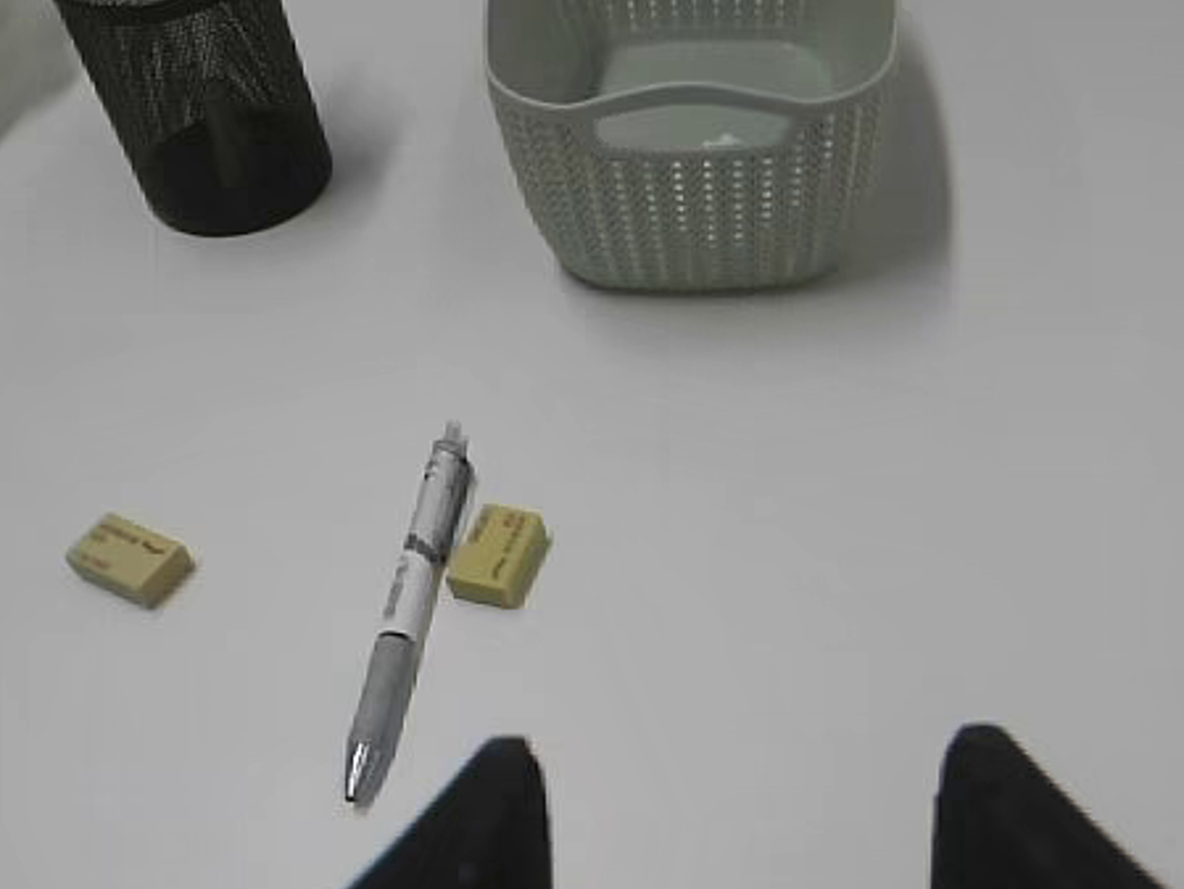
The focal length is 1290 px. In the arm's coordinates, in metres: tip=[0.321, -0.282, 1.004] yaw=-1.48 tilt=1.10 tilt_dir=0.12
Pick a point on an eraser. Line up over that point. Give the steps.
Eraser: at (135, 563)
Going straight down, the gripper lands: below the picture
Offset right in the picture ≈ -0.197 m
Offset up in the picture ≈ 0.203 m
Picture right, in the arm's axes = (cos(yaw), sin(yaw)) = (cos(-1.48), sin(-1.48)) = (0.091, -0.996)
Picture up, in the arm's axes = (-sin(yaw), cos(yaw)) = (0.996, 0.091)
Move = offset right × picture right + offset up × picture up = -0.197 × (0.091, -0.996) + 0.203 × (0.996, 0.091) = (0.184, 0.215) m
Goal = tip + move = (0.321, -0.282) + (0.184, 0.215) = (0.505, -0.067) m
Distance to move = √(0.184² + 0.215²) = 0.283 m
Lined up before the move (within 0.02 m)? 0.283 ≥ 0.02, so no
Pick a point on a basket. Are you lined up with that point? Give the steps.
Basket: at (697, 162)
Going straight down, the gripper lands: below the picture
Offset right in the picture ≈ -0.018 m
Offset up in the picture ≈ 0.324 m
Picture right, in the arm's axes = (cos(yaw), sin(yaw)) = (cos(-1.48), sin(-1.48)) = (0.091, -0.996)
Picture up, in the arm's axes = (-sin(yaw), cos(yaw)) = (0.996, 0.091)
Move = offset right × picture right + offset up × picture up = -0.018 × (0.091, -0.996) + 0.324 × (0.996, 0.091) = (0.321, 0.047) m
Goal = tip + move = (0.321, -0.282) + (0.321, 0.047) = (0.642, -0.235) m
Distance to move = √(0.321² + 0.047²) = 0.324 m
Lined up (within 0.02 m)? 0.324 ≥ 0.02, so no
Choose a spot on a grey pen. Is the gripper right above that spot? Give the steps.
Grey pen: at (446, 489)
Going straight down, the gripper lands: below the picture
Offset right in the picture ≈ -0.104 m
Offset up in the picture ≈ 0.232 m
Picture right, in the arm's axes = (cos(yaw), sin(yaw)) = (cos(-1.48), sin(-1.48)) = (0.091, -0.996)
Picture up, in the arm's axes = (-sin(yaw), cos(yaw)) = (0.996, 0.091)
Move = offset right × picture right + offset up × picture up = -0.104 × (0.091, -0.996) + 0.232 × (0.996, 0.091) = (0.222, 0.125) m
Goal = tip + move = (0.321, -0.282) + (0.222, 0.125) = (0.543, -0.157) m
Distance to move = √(0.222² + 0.125²) = 0.255 m
Lined up (within 0.02 m)? 0.255 ≥ 0.02, so no
